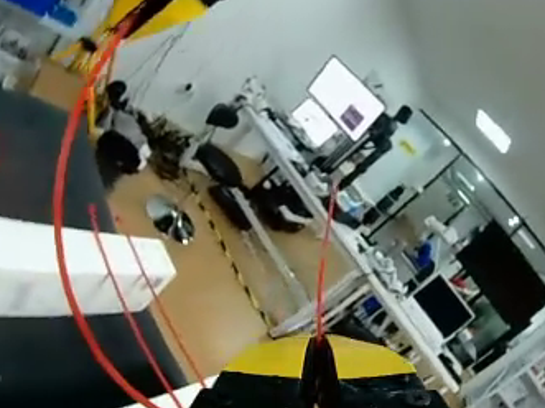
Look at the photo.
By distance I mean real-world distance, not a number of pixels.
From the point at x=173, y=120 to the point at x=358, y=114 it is 1.69 metres.
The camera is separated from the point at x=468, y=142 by 5.05 metres.
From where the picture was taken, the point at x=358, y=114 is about 2.37 metres away.
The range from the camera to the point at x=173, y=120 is 3.07 metres.
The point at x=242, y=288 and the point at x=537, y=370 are 3.76 metres apart.
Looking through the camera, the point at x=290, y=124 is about 2.49 metres away.
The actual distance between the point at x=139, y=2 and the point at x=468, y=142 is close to 5.98 metres.
